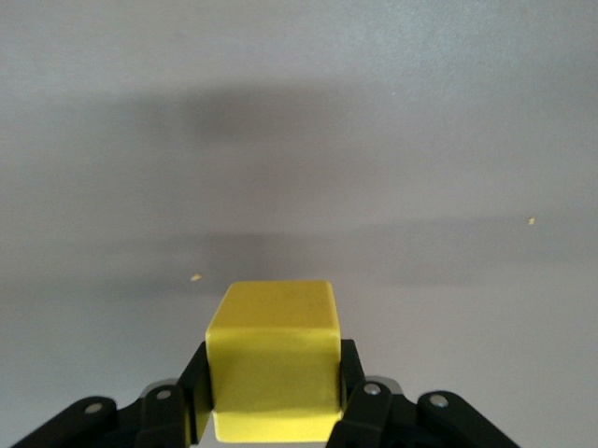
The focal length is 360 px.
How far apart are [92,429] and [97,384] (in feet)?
0.98

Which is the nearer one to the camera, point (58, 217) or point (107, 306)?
point (58, 217)

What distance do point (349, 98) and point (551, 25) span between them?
0.12 meters

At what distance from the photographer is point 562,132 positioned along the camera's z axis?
0.23 m

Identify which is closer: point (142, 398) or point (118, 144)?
point (142, 398)

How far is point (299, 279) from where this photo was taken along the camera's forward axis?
11.13 inches

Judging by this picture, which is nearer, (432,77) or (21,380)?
(432,77)

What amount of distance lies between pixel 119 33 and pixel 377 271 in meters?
0.24

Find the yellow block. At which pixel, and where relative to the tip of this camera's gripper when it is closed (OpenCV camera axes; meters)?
(273, 358), offset (0.001, -0.011, -0.031)

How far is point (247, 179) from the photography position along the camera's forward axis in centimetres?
25.4

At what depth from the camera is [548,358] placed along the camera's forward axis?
299mm

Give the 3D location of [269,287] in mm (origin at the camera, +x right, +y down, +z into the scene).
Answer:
(-15, 30, 173)

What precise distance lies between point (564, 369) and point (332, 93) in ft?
0.98

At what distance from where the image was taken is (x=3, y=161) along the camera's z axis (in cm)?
26.0

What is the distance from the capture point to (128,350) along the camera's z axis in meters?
0.33

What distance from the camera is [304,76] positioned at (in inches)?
8.87

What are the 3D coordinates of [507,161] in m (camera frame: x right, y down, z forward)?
(0.137, -0.042, 0.238)

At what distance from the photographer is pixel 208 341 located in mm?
133
